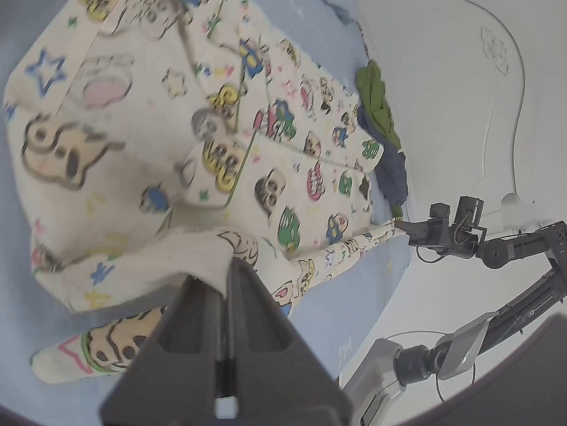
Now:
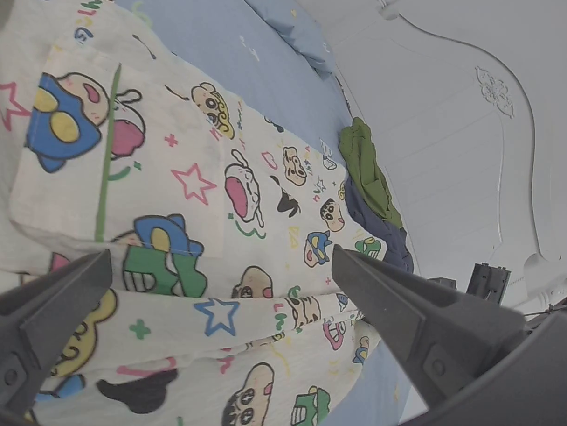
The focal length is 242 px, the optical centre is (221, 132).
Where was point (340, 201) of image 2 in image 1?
[353, 116]
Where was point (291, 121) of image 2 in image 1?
[323, 62]
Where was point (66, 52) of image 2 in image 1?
[245, 30]
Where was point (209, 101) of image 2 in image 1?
[289, 50]
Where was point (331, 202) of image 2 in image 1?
[347, 114]
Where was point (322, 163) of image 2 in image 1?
[342, 91]
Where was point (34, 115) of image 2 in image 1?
[244, 58]
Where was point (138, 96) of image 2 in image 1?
[269, 50]
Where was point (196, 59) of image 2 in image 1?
[275, 23]
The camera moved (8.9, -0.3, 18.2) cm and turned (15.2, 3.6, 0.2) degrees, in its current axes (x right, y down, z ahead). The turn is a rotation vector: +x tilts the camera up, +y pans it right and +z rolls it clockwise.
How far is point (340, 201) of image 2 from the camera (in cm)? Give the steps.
In image 1: (353, 116)
Lens distortion: too large to triangulate
Depth ≈ 34.1 cm
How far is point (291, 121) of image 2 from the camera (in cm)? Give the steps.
In image 1: (323, 62)
Lens distortion: too large to triangulate
Depth ≈ 34.7 cm
